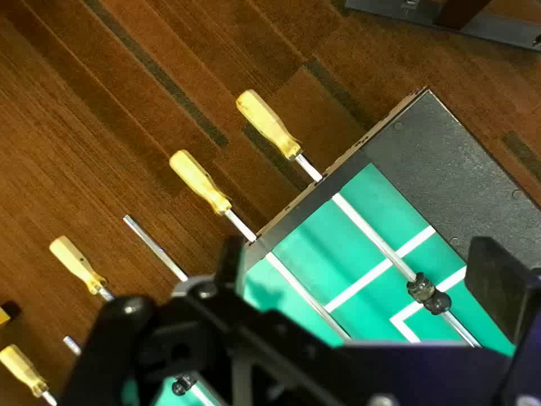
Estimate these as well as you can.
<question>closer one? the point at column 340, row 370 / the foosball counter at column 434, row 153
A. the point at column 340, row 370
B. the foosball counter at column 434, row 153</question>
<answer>A.</answer>
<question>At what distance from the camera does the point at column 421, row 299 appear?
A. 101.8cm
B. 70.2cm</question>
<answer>B.</answer>
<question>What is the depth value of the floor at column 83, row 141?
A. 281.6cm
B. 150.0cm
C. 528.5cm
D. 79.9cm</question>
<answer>B.</answer>
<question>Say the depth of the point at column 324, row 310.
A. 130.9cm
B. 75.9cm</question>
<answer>B.</answer>
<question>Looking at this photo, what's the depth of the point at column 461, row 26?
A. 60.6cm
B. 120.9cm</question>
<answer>B.</answer>
